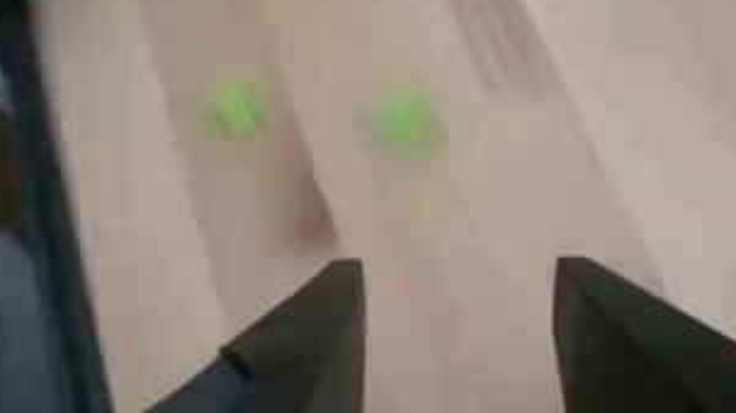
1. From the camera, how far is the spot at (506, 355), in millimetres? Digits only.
271
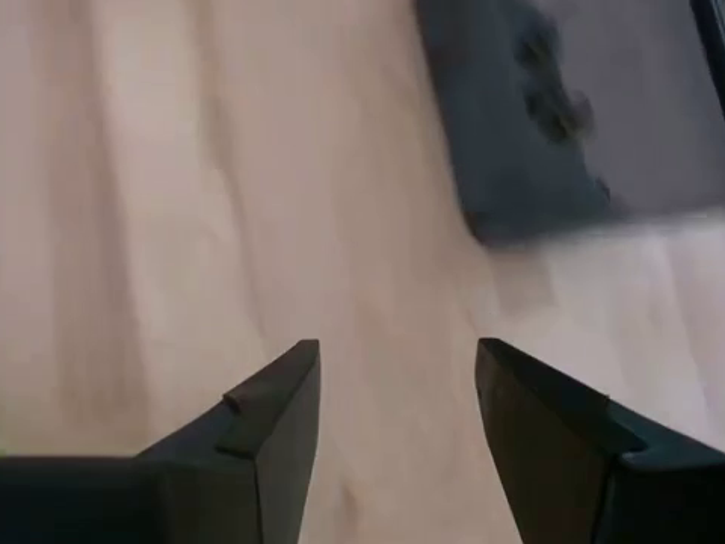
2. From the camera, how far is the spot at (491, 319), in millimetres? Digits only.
285
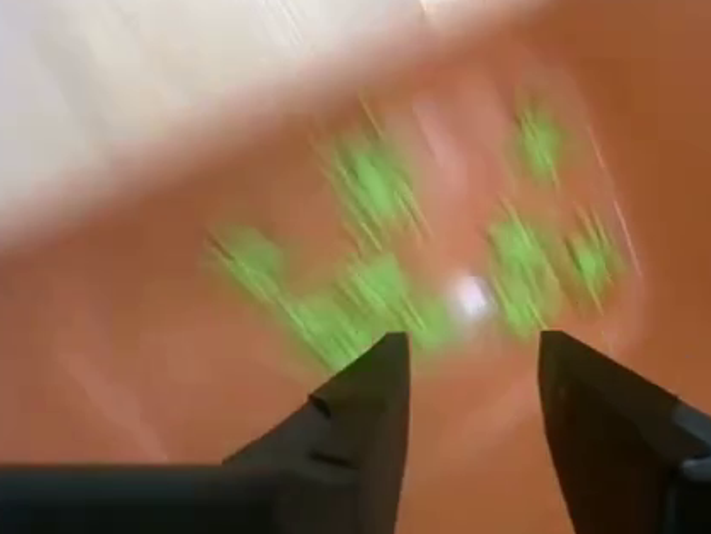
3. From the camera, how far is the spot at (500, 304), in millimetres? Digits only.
206
